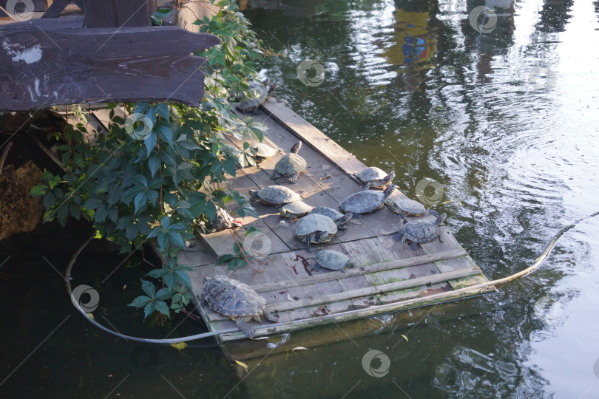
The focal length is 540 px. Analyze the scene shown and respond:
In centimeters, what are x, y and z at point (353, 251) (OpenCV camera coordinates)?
(46, 44, 455)

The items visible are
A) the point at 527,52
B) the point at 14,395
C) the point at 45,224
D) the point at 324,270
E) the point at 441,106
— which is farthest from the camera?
the point at 527,52

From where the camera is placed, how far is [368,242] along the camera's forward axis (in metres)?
4.64

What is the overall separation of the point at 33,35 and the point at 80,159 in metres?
1.78

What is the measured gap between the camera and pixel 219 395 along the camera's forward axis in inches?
142

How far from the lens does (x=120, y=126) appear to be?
486 cm

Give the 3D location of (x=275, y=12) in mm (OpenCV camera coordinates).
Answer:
(-578, -4494, 12977)

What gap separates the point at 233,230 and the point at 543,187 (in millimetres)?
3639

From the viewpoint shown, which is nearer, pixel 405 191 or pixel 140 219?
pixel 140 219

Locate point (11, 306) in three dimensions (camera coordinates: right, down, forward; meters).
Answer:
(-2.38, 0.88, 4.46)

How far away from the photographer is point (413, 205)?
16.3ft

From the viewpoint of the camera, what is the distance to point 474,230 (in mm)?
5371

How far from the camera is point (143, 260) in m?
4.95

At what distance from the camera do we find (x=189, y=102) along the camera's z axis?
3117 mm

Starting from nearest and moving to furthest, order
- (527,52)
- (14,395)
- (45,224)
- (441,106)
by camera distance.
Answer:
(14,395) → (45,224) → (441,106) → (527,52)

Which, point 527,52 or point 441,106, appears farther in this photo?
point 527,52

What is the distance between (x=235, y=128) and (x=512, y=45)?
8.01 metres

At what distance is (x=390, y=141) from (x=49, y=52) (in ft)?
16.4

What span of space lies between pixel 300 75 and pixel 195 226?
5.20 metres

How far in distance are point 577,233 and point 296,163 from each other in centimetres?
285

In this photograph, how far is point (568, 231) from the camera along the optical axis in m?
5.30

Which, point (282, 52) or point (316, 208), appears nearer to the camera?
point (316, 208)

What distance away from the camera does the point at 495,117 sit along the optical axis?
764cm
